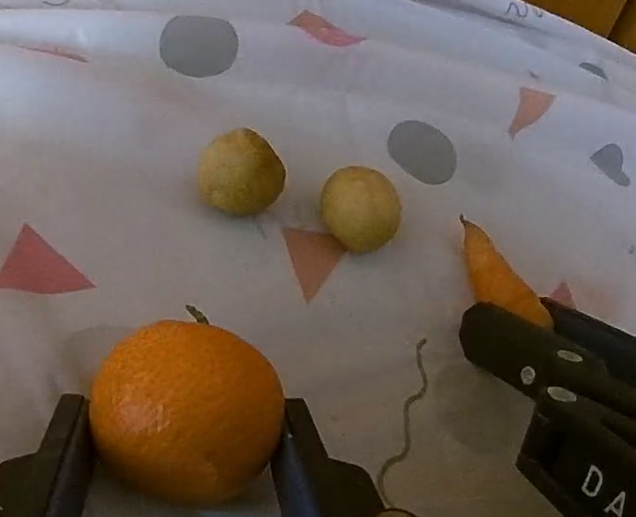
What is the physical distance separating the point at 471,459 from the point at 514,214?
0.116 metres

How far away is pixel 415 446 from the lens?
0.144 m

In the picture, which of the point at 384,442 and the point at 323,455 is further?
the point at 384,442

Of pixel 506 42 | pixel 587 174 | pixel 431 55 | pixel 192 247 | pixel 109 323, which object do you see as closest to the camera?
pixel 109 323

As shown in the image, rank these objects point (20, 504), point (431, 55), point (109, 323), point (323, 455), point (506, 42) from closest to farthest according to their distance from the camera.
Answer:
point (20, 504)
point (323, 455)
point (109, 323)
point (431, 55)
point (506, 42)

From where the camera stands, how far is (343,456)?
133 millimetres

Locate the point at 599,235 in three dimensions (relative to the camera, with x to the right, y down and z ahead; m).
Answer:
(0.133, -0.010, 0.246)

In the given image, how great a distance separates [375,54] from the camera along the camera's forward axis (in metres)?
0.234

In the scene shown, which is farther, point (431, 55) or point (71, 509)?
point (431, 55)

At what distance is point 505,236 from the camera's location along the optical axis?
21.9cm

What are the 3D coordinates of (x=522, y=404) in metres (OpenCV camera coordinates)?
(0.065, 0.044, 0.168)

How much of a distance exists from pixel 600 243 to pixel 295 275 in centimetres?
15.8

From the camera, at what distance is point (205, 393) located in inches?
4.00

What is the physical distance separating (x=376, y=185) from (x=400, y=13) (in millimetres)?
182

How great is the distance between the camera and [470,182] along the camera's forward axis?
0.232 meters

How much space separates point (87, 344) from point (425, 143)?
0.163 meters

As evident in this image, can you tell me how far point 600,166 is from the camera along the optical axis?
11.33 inches

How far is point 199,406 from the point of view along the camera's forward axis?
3.96 inches

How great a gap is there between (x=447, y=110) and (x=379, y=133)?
43 millimetres

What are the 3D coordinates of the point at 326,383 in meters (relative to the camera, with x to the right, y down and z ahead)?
(0.003, 0.032, 0.146)

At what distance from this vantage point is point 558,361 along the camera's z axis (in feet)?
0.435

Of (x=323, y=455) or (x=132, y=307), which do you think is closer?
(x=323, y=455)
